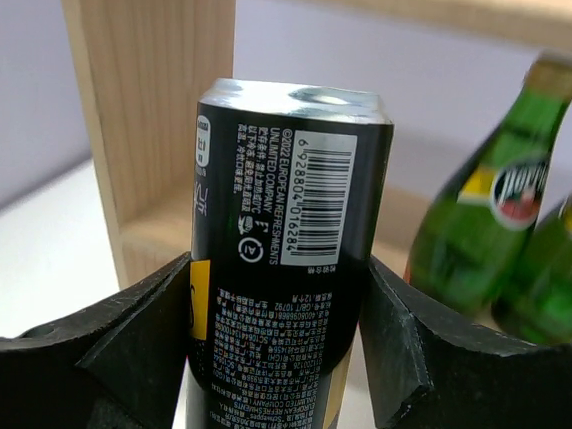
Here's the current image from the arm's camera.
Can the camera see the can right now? Yes.
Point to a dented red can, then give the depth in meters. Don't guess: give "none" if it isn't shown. none
